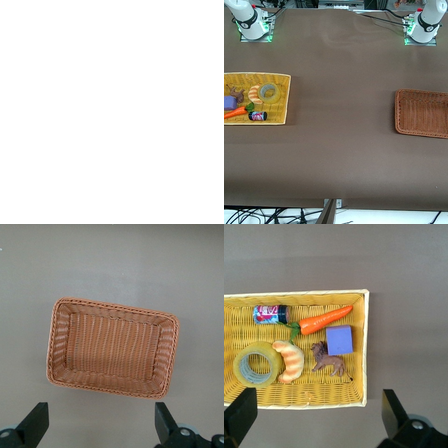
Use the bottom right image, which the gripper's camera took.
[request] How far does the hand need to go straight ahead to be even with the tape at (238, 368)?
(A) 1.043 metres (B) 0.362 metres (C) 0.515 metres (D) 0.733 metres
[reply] (B)
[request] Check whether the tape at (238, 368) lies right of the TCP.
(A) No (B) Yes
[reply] (A)
